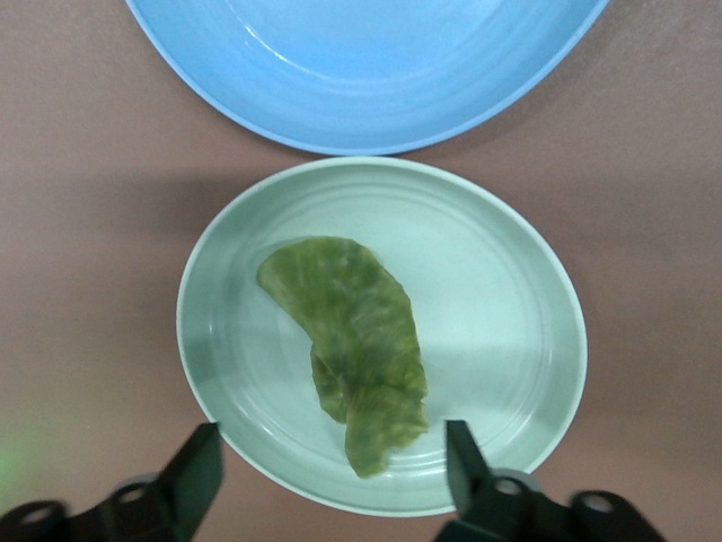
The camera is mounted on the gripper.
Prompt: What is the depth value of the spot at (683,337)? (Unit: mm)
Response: The z-distance from the camera to the spot at (683,337) is 202 millimetres.

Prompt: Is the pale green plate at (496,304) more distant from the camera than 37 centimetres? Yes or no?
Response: No

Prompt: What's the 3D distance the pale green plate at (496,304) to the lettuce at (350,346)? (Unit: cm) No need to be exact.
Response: The distance from the pale green plate at (496,304) to the lettuce at (350,346) is 7 centimetres.

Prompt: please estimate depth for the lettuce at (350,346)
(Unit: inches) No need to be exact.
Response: From the viewpoint of this photo, the lettuce at (350,346) is 8 inches away.

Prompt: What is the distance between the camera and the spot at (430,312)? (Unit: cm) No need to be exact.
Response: From where the picture was taken, the spot at (430,312) is about 22 centimetres away.

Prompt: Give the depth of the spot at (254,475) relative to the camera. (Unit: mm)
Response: The spot at (254,475) lies at roughly 277 millimetres from the camera.

